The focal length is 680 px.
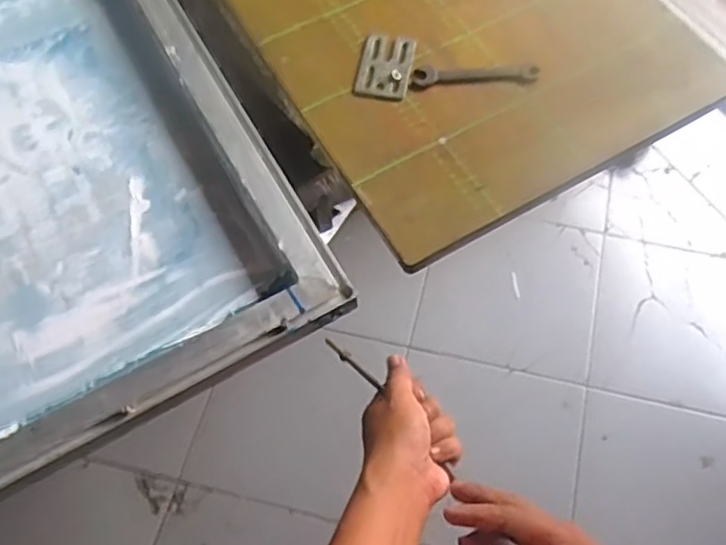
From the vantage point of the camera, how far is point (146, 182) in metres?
0.612

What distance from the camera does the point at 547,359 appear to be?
150.6 cm

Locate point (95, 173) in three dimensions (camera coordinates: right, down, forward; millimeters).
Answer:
(-239, -89, 617)

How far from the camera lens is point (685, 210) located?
1648 millimetres

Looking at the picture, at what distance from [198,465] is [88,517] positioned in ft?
0.814

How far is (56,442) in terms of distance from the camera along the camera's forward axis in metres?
0.504

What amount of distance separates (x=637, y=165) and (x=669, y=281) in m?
0.323

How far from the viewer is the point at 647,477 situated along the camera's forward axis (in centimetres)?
137.1

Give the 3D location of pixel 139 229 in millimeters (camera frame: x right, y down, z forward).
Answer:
(-193, -37, 595)

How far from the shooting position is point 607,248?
1.614 metres

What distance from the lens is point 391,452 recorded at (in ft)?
1.545

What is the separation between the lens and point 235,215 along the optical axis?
0.597 meters

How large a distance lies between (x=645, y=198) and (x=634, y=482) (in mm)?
700

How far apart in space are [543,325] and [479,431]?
281 millimetres

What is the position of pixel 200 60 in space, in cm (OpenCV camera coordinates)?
(-15.2, -19.8, 64.0)

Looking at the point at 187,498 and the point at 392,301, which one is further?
the point at 392,301

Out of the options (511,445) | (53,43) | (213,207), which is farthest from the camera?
(511,445)

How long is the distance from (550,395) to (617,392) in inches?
5.63

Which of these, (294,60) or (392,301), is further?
(392,301)

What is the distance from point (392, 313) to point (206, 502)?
22.31 inches

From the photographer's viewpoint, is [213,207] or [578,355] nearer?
[213,207]

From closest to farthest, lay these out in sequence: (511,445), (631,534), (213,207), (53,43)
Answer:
(213,207)
(53,43)
(631,534)
(511,445)

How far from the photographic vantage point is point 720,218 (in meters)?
1.633
